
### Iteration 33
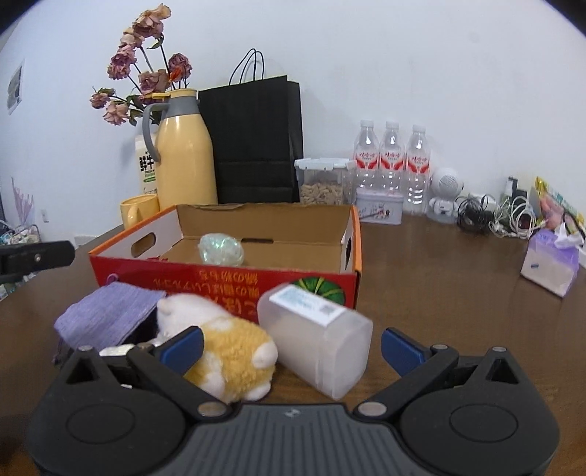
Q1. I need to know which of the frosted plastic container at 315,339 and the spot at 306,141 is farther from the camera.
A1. spot at 306,141


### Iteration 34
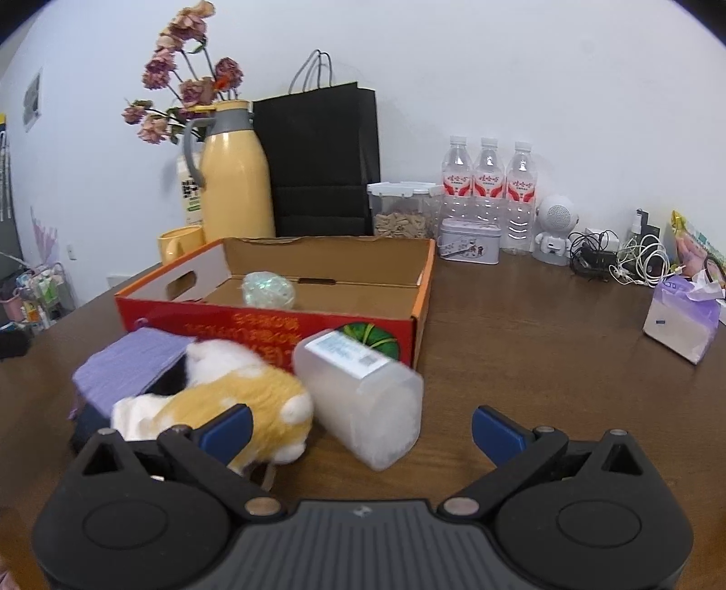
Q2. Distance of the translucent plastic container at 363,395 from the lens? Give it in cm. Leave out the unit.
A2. 18.2

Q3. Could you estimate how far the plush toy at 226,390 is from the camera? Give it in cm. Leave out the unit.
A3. 18.3

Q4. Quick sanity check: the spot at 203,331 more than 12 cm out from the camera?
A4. yes


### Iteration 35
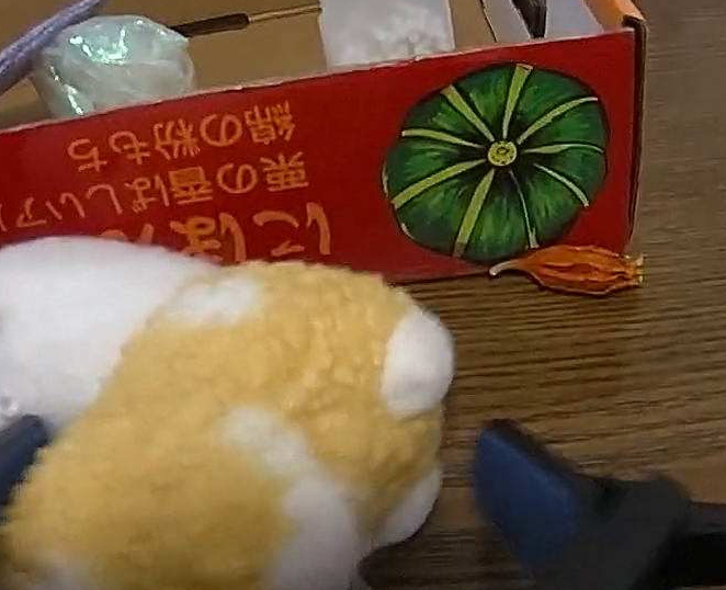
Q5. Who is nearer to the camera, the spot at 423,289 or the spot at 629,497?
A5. spot at 629,497

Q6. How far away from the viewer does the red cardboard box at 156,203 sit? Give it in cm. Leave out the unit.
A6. 21.0

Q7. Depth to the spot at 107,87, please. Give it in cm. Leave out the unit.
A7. 27.0

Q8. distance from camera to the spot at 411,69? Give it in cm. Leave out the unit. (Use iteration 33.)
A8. 54.2

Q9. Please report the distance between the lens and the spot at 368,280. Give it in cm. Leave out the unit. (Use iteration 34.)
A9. 47.1

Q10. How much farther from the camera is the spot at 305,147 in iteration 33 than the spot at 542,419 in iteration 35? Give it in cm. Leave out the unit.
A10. 50.6

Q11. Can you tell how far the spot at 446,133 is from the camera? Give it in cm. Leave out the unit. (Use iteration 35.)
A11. 19.8

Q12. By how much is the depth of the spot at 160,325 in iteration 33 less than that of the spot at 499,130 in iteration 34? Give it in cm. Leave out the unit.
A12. 34.3

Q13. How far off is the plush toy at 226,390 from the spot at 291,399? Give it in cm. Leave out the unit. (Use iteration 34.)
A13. 3.9

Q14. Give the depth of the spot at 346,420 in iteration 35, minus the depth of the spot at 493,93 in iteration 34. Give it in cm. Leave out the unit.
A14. -39.1

